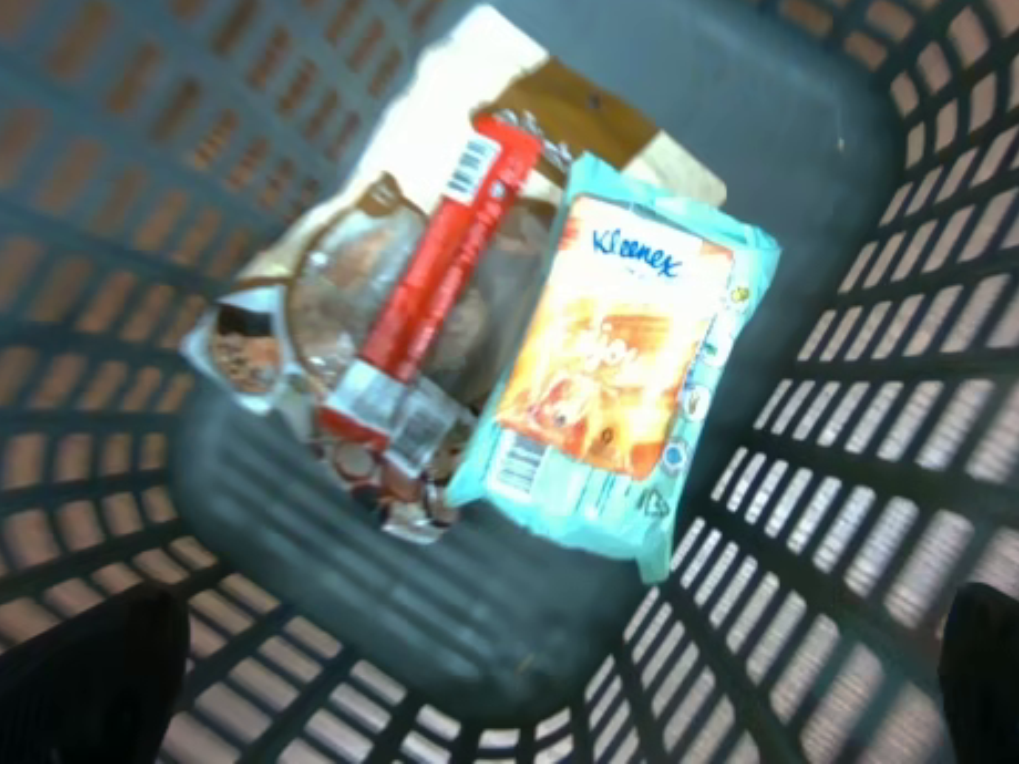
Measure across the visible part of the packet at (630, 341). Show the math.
Actual span ~ 12.1 cm
Edge pixels: (554, 539), (685, 200)
Apparent span = sqrt((685 - 554)**2 + (539 - 200)**2) = 363 px
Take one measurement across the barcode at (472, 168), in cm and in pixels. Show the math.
Actual span ~ 3.2 cm
Edge pixels: (457, 199), (487, 138)
Apparent span = sqrt((487 - 457)**2 + (199 - 138)**2) = 68 px
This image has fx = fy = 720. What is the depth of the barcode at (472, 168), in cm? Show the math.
Depth = focal length * actual span / apparent span = 720 * 3.2 / 68 = 33.9 cm
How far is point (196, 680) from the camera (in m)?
0.26
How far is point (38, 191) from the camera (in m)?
0.21
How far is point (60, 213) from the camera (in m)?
0.23
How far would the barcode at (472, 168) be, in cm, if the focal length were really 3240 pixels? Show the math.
Depth = focal length * actual span / apparent span = 3240 * 3.2 / 68 = 152.5 cm
